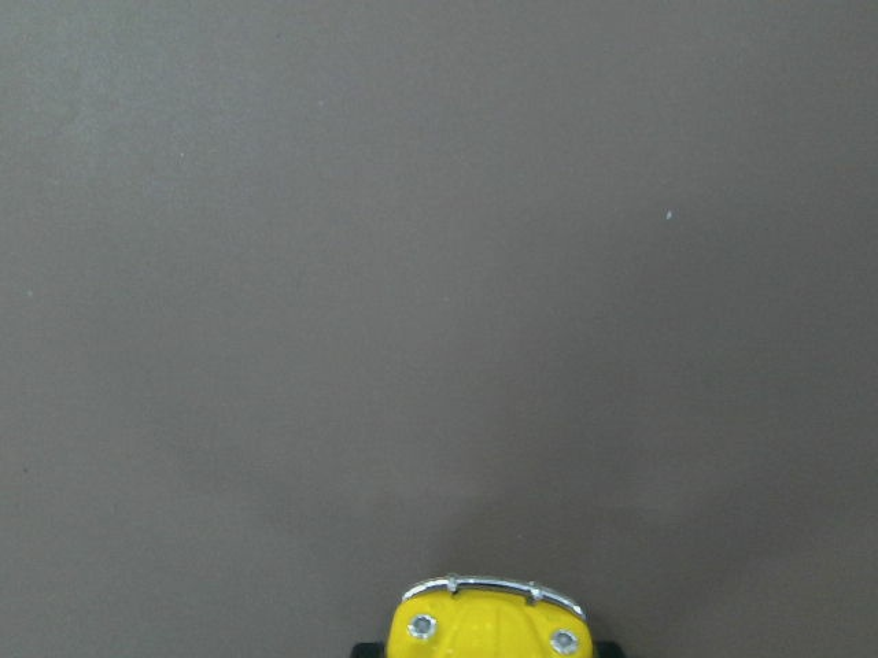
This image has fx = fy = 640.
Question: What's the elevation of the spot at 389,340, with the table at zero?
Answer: 0.0cm

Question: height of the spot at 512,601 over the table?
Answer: 1.8cm

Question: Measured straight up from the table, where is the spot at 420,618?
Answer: 2.4cm

